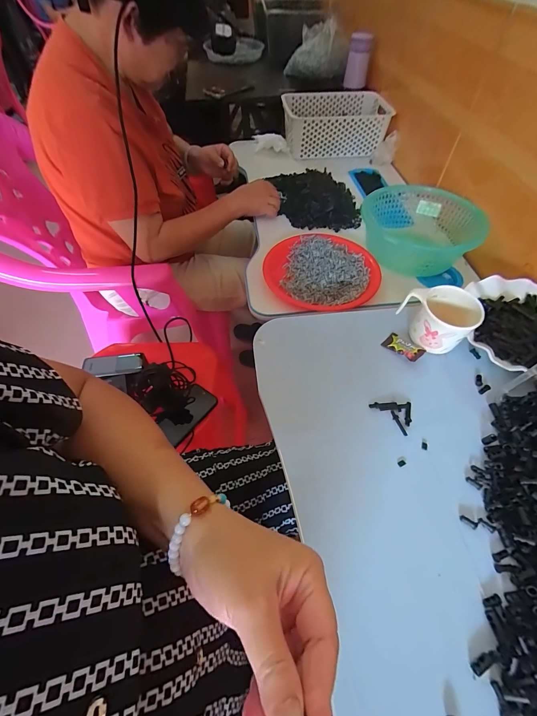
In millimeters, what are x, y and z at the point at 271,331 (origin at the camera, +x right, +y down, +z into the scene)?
(5, -40, 474)

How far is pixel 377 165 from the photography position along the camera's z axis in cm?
91.5

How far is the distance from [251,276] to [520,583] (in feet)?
1.95

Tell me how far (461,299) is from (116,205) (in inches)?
33.62

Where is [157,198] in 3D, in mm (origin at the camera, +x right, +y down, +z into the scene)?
(-261, -375, 741)

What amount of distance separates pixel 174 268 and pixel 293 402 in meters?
0.61

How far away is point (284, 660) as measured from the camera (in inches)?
6.42

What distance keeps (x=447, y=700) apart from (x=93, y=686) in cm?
28.6

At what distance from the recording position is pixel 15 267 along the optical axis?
2.248 ft

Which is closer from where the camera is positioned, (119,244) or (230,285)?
(119,244)

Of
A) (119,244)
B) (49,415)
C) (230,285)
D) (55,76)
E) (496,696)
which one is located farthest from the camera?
(230,285)

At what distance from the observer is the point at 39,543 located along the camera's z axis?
16.6 cm

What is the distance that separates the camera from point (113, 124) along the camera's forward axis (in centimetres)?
64.8

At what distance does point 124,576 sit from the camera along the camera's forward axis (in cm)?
19.5

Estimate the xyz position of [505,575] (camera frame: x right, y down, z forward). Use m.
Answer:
(0.236, 0.216, 0.314)

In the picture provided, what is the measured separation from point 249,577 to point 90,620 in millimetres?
88

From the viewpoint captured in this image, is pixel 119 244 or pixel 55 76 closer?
pixel 55 76

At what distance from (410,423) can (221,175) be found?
79.1 cm

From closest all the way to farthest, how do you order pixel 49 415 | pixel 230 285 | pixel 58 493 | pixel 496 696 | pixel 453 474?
1. pixel 58 493
2. pixel 49 415
3. pixel 496 696
4. pixel 453 474
5. pixel 230 285

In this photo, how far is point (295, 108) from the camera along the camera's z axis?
38.40 inches

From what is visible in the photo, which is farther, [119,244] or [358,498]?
[119,244]

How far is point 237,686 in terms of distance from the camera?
0.32 m

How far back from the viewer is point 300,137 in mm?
898
